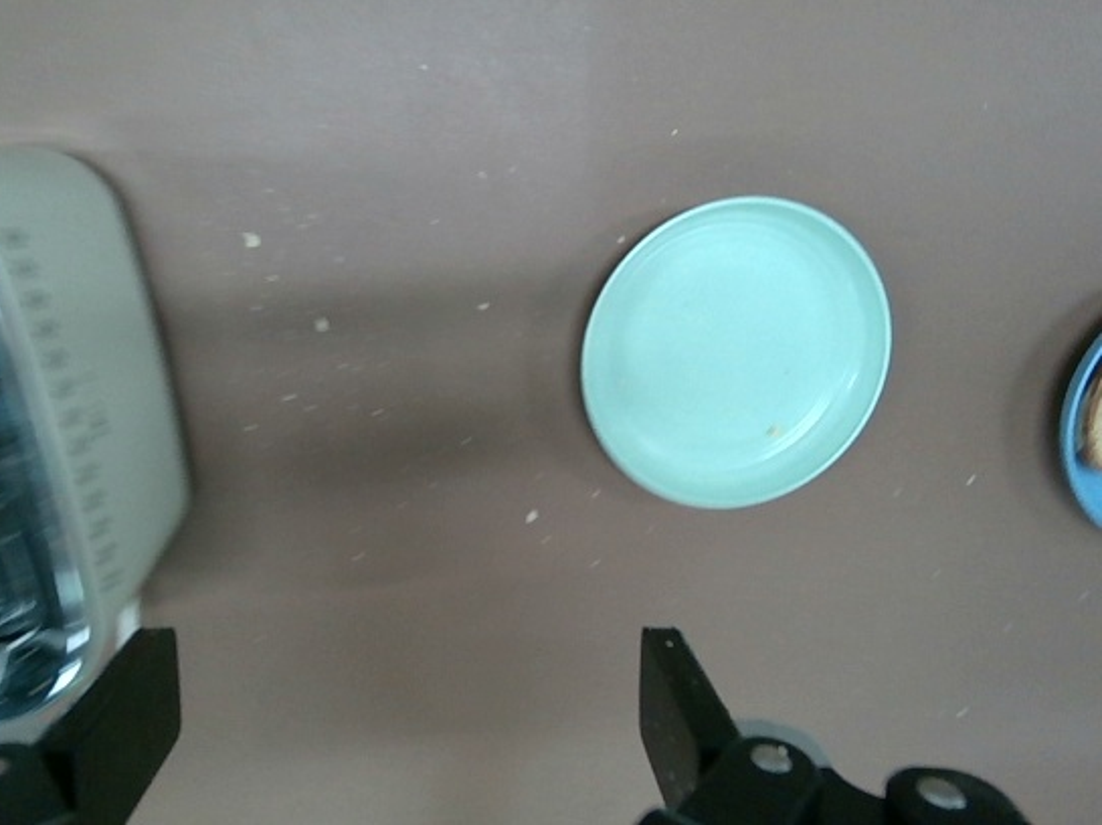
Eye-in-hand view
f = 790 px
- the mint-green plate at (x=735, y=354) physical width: 20.2 centimetres
